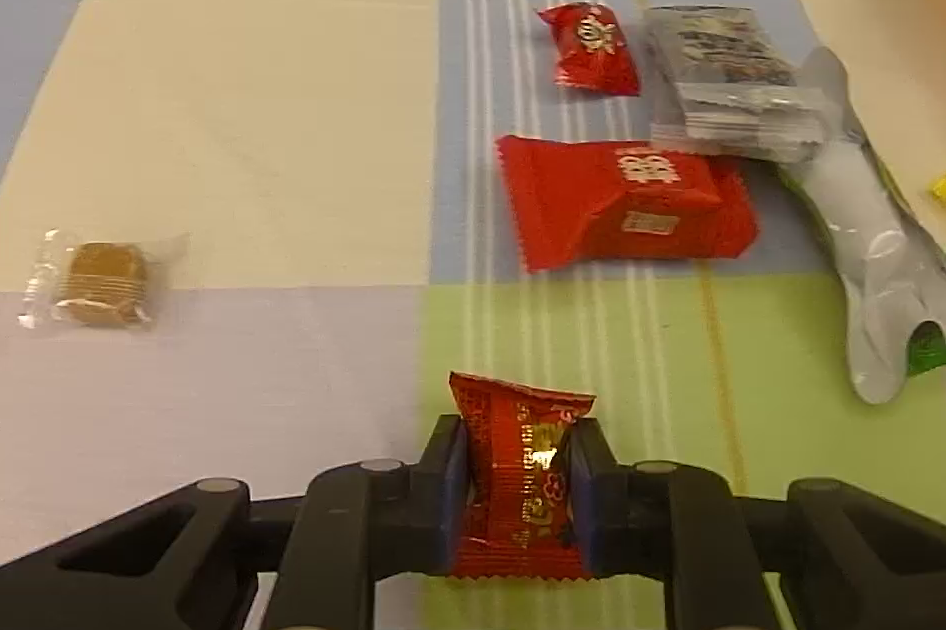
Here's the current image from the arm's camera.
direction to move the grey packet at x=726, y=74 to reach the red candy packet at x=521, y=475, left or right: left
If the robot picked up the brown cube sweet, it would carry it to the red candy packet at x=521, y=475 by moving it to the right in the frame.
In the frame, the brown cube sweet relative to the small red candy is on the left.
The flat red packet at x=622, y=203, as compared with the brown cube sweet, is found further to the right in the image.
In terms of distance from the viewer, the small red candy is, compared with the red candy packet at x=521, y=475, farther.
